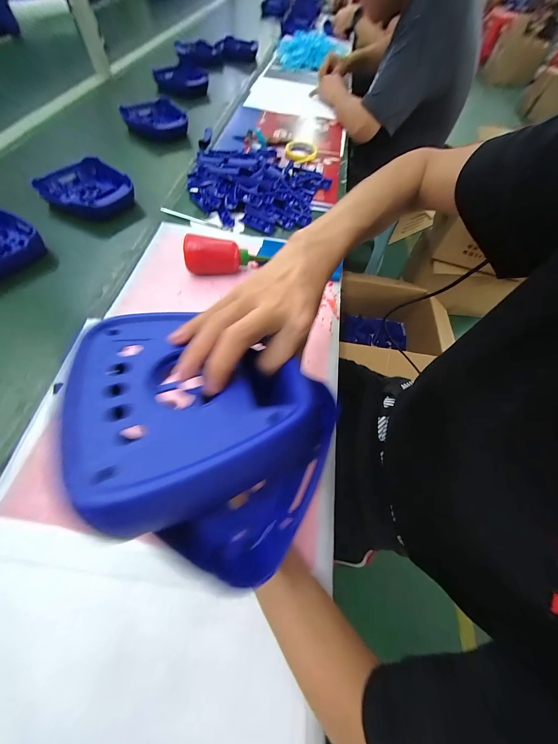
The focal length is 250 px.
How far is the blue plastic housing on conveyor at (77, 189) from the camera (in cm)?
56.5
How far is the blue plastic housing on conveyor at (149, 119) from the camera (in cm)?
74.3
